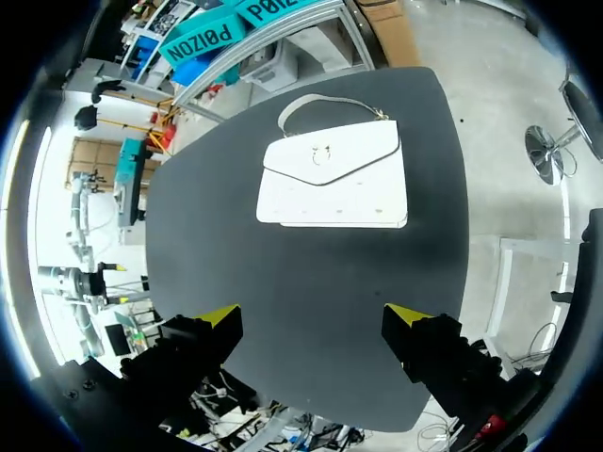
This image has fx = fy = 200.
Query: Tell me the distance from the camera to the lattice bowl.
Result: lattice bowl not visible
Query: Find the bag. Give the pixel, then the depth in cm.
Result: column 334, row 178, 22.4 centimetres
